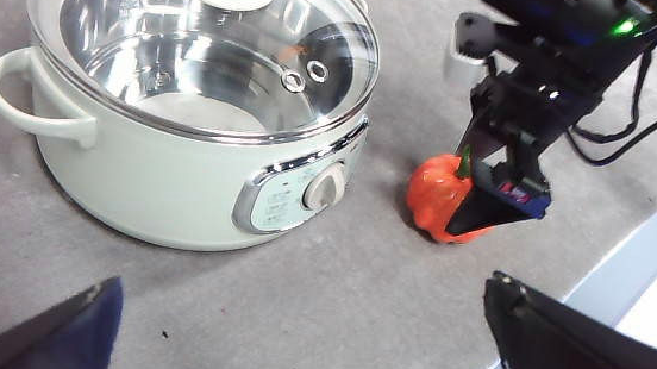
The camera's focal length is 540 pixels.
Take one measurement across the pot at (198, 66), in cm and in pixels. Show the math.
Actual size ~ 23.1 cm
Edge pixels: (28, 7), (356, 159)
Size in pixels = sqrt((356 - 28)**2 + (159 - 7)**2) = 362 px
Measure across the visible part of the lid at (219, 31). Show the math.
Actual size ~ 24.4 cm
Edge pixels: (35, 31), (373, 31)
Size in pixels = 373 - 35 = 338 px
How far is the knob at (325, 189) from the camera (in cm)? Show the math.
Actual size ~ 3.5 cm
Edge pixels: (305, 205), (345, 175)
Size in pixels = sqrt((345 - 305)**2 + (205 - 175)**2) = 50 px
Depth = focal length * actual size / size in pixels = 540 * 3.5 / 50 = 37.8 cm
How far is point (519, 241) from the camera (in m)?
0.515
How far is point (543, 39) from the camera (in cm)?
35.2
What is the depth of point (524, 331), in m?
0.114
